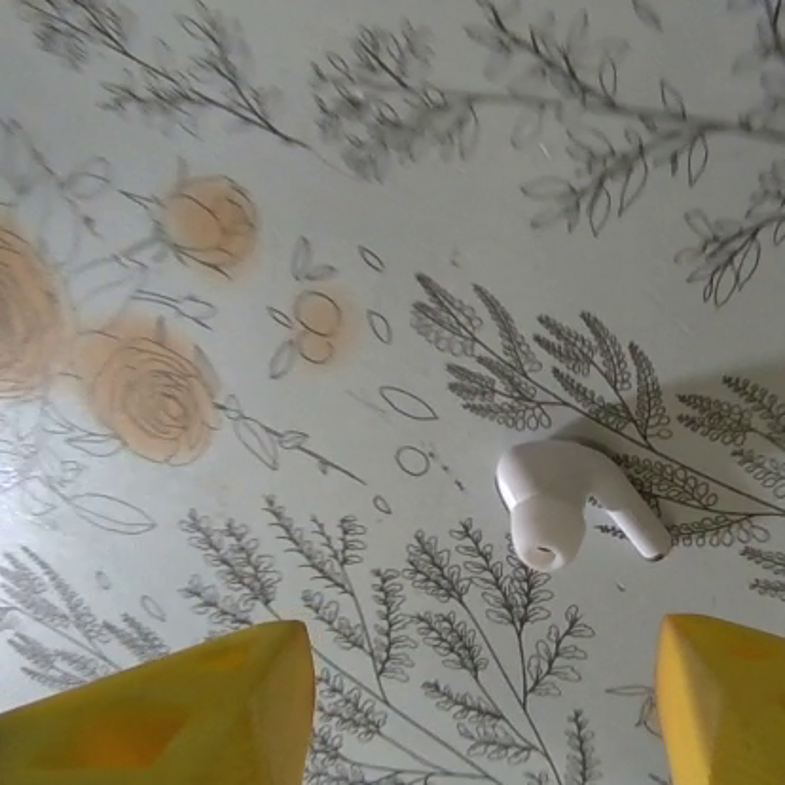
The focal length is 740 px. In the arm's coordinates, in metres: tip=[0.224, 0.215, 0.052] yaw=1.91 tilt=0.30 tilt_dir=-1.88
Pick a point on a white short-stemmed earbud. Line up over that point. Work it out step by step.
White short-stemmed earbud: pixel (565, 501)
Spot straight below the gripper: (519, 559)
Error right in the picture ≈ 0.006 m
Error up in the picture ≈ 0.008 m
Picture right, in the arm's axes = (cos(yaw), sin(yaw)) = (cos(1.91), sin(1.91)) = (-0.333, 0.943)
Picture up, in the arm's axes = (-sin(yaw), cos(yaw)) = (-0.943, -0.333)
Move = error right × picture right + error up × picture up = 0.006 × (-0.333, 0.943) + 0.008 × (-0.943, -0.333) = (-0.010, 0.003) m
Goal = tip + move = (0.224, 0.215) + (-0.010, 0.003) = (0.214, 0.218) m
Distance to move = √((-0.010)² + 0.003²) = 0.010 m
Lined up before the move (within 0.02 m)? 0.010 < 0.02, so yes
